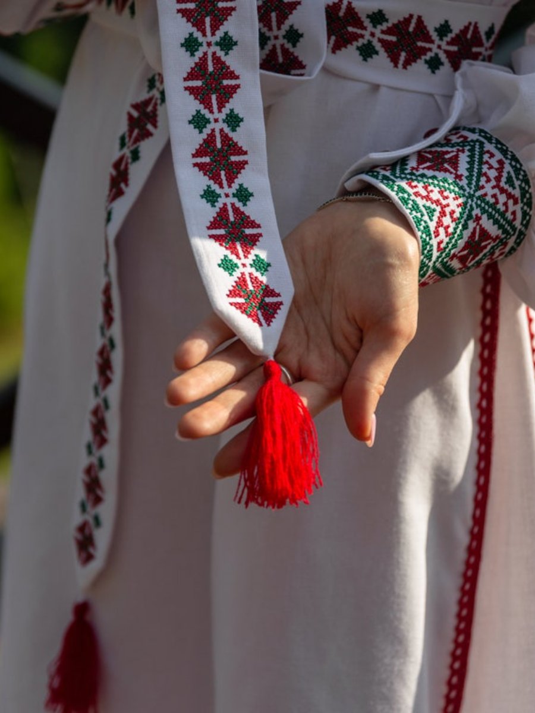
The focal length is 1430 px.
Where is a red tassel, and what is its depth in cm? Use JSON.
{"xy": [279, 448], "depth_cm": 77.4}
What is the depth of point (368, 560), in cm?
88.8
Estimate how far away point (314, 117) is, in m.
0.877
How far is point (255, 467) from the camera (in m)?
0.784
